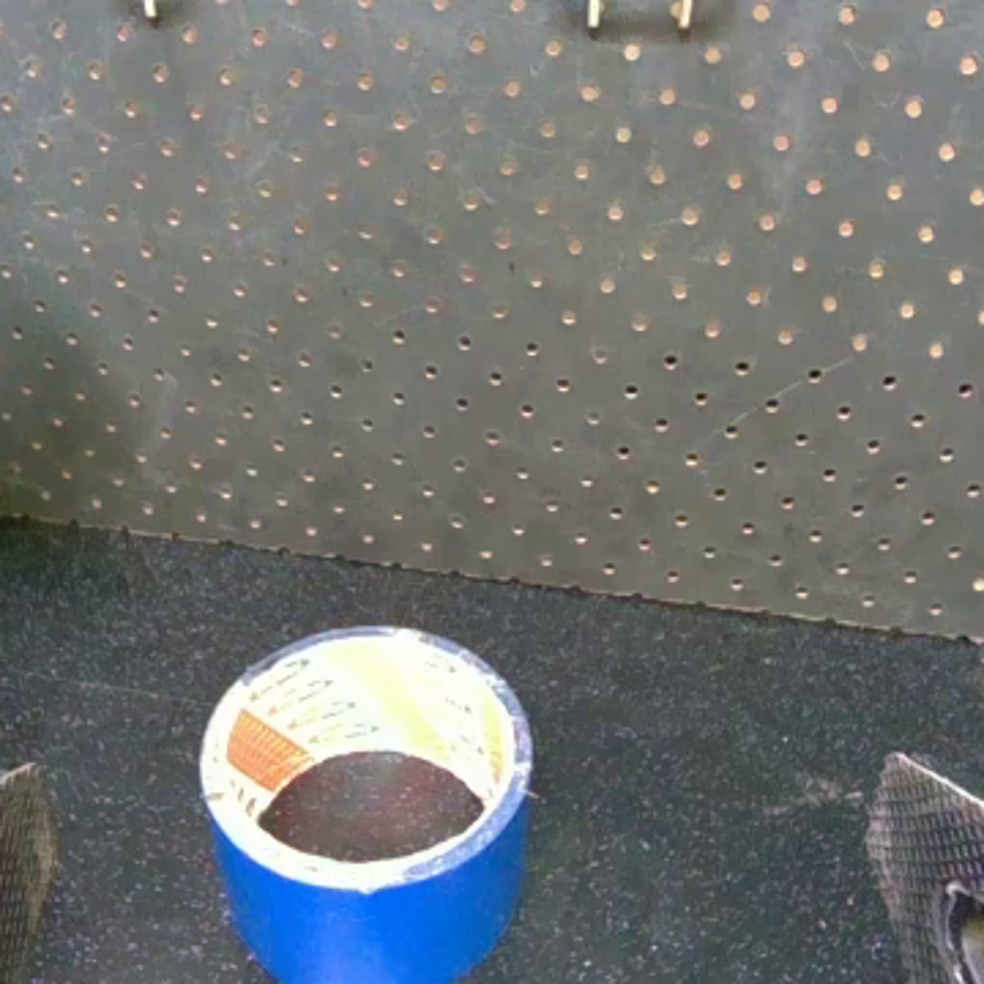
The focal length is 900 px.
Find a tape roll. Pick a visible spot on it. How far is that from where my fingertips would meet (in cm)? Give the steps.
Where the fingertips would meet: pixel (472, 766), depth: about 9.8 cm
Tape roll: pixel (362, 687), depth: about 26.9 cm
Ahead = object depth - fingertip depth = 26.9 - 9.8 = 17.1 cm
Right of the fingertips: about -3.2 cm
Down from the fingertips: about 2.7 cm
Straight-line distance = sqrt(ahead^2 + right^2 + down^2) = sqrt(17.1^2 + (-3.2)^2 + 2.7^2) = 17.6 cm
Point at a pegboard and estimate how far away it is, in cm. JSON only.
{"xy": [799, 310], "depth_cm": 30.7}
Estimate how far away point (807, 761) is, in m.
0.289
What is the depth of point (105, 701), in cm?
31.8
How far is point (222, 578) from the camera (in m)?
0.381
